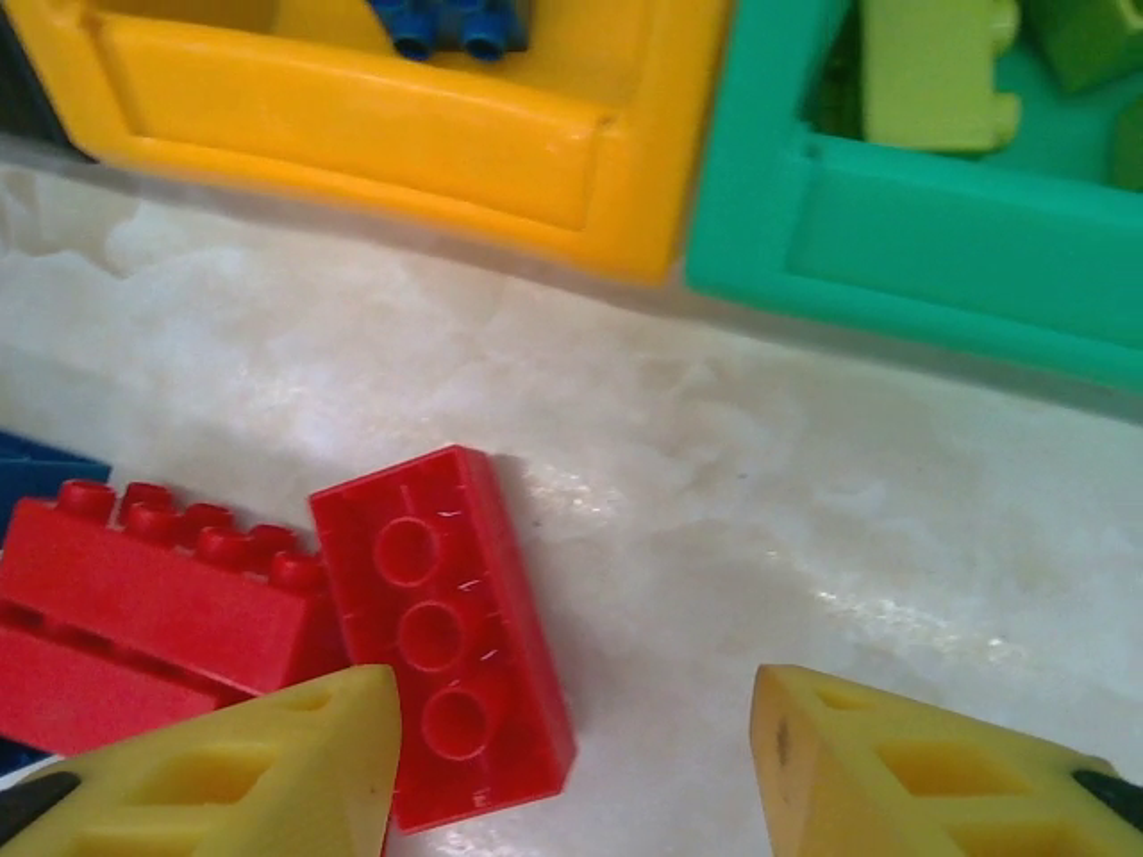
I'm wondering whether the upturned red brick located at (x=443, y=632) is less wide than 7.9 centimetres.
yes
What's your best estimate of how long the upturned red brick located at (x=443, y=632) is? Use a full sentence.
From one end to the other, the upturned red brick located at (x=443, y=632) is roughly 6.3 centimetres.
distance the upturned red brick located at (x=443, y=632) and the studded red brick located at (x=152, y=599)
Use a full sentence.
The real-world distance between the upturned red brick located at (x=443, y=632) and the studded red brick located at (x=152, y=599) is approximately 5.4 centimetres.
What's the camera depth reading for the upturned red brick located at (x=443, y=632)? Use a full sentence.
The upturned red brick located at (x=443, y=632) is at a depth of 12.7 centimetres.
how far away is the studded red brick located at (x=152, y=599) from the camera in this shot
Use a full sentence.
Along the camera's viewing axis, the studded red brick located at (x=152, y=599) is 12.7 centimetres out.
